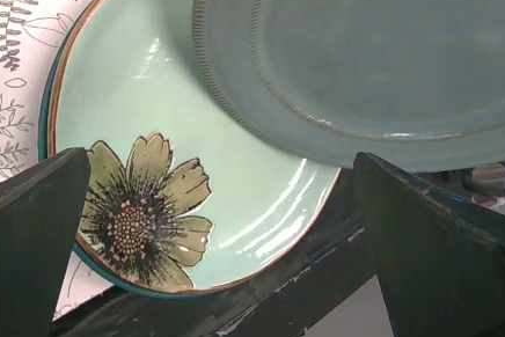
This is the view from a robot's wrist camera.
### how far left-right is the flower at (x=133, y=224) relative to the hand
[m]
left by 0.047 m

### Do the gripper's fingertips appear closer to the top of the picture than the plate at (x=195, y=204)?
yep

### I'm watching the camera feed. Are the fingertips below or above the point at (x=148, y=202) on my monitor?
above

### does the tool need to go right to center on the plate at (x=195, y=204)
nope

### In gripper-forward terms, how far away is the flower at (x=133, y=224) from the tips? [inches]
1.0 in

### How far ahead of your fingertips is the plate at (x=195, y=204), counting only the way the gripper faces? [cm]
4.4 cm

